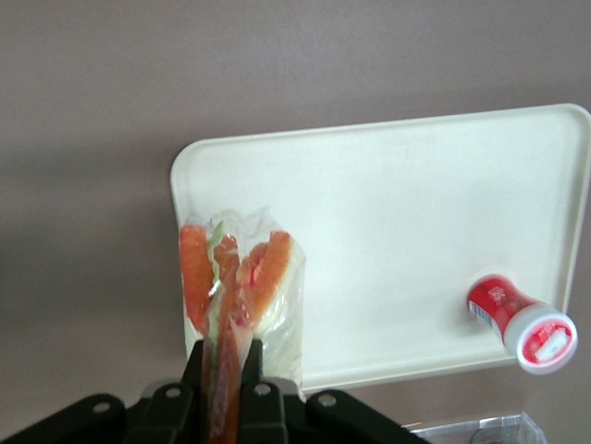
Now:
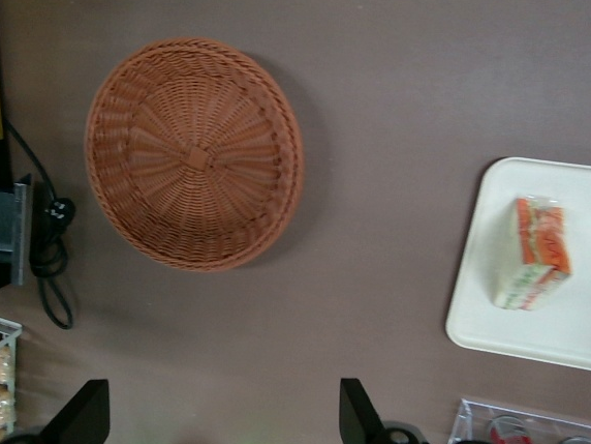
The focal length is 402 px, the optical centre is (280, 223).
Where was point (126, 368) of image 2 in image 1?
out of view
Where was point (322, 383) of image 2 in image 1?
out of view
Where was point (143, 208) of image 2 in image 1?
out of view
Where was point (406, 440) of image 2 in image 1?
on the gripper
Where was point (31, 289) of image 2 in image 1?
out of view
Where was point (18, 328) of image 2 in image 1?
out of view
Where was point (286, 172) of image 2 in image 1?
out of view
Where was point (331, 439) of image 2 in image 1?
out of view
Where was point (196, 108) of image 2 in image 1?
out of view
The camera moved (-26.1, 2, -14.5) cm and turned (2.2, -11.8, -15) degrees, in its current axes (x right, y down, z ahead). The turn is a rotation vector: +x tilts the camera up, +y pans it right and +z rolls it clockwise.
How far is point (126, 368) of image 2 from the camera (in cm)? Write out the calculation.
In image 1: out of view, so can't triangulate
Depth by eye ≈ 68.2 cm
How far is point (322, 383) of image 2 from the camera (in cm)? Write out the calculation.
In image 1: out of view, so can't triangulate
Depth by eye ≈ 62.0 cm
